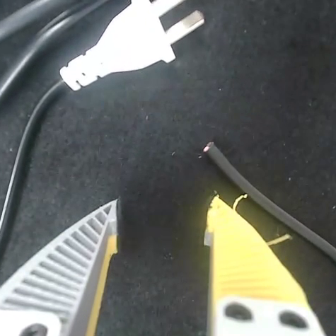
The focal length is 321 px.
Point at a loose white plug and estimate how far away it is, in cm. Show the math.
Position in the image: (125, 40)
Edge pixels: (109, 23), (150, 65)
Span in pixels = sqrt((150 - 109)**2 + (65 - 23)**2) = 59 px
Real span ~ 2.0 cm
Depth = focal length * real span / span in pixels = 321 * 2.0 / 59 = 10.9 cm
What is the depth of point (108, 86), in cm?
12.4
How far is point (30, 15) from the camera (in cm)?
10.8
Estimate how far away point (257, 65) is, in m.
0.13
